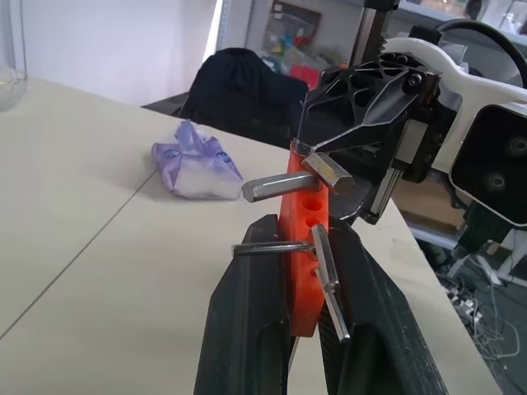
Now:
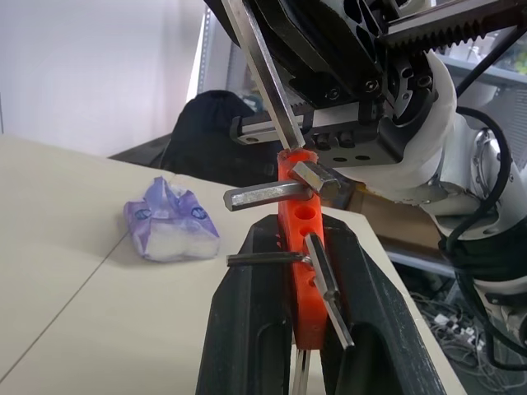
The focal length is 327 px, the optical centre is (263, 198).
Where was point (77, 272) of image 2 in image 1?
[111, 201]
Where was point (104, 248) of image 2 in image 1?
[134, 183]
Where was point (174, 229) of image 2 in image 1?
[203, 166]
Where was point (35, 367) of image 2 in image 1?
[82, 272]
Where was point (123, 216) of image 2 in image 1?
[151, 155]
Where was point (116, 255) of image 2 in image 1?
[146, 189]
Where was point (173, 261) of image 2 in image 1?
[198, 199]
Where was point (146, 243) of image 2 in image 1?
[175, 178]
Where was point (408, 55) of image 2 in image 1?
moved
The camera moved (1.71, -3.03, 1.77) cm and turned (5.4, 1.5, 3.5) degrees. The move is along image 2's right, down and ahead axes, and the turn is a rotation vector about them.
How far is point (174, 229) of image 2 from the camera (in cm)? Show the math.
Match in image 1: (203, 166)
Lens distortion: small
Without the rotation = (203, 166) rotated by (-5.4, -1.5, -3.5) degrees = (193, 201)
Disparity in y = 201 - 229 = -28 px
Pixels from centre = 201 - 198 = 3 px
Depth = (focal length * move down - pixels from centre * move ahead) / disparity = (327 * (-3.03) - 3 * 1.77) / (-28) = (-990.81 - 5.31) / (-28) = -996.12 / (-28) = 35.6 cm
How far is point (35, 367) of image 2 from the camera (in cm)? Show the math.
Match in image 1: (82, 272)
Lens distortion: small
Without the rotation = (82, 272) rotated by (-5.4, -1.5, -3.5) degrees = (71, 318)
Disparity in y = 318 - 367 = -49 px
Pixels from centre = 318 - 198 = 120 px
Depth = (focal length * move down - pixels from centre * move ahead) / disparity = (327 * (-3.03) - 120 * 1.77) / (-49) = (-990.81 - 212.4) / (-49) = -1203.21 / (-49) = 24.6 cm
